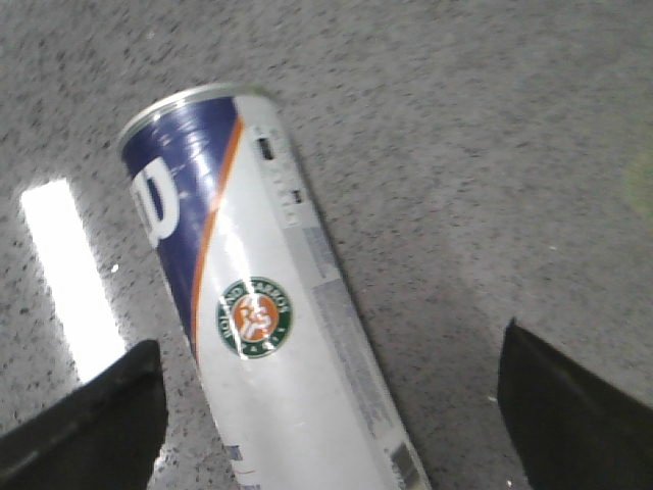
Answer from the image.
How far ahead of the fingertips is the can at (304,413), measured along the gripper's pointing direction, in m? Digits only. 0.055
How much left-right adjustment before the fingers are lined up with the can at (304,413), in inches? 0.4 to the left
